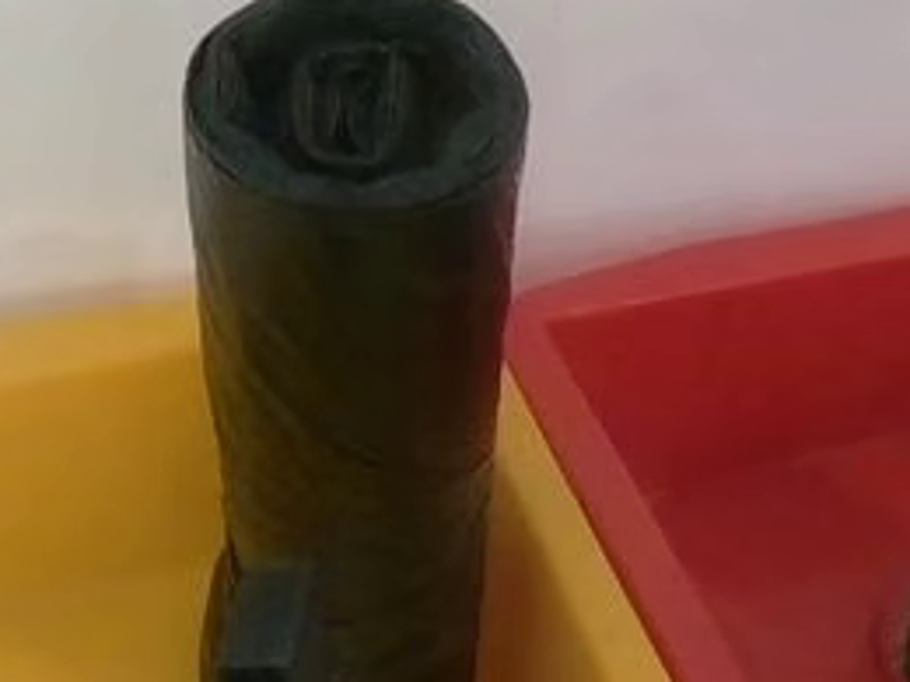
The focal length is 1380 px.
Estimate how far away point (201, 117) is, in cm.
17.0
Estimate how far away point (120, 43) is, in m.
0.22
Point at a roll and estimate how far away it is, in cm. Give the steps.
Pixel: (355, 407)
Edges: (211, 414), (495, 414)
Span in pixels = 495 - 211 = 284 px
True span: about 4.1 cm
Distance = focal length * true span / span in pixels = 1380 * 4.1 / 284 = 19.9 cm
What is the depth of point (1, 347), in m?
0.26
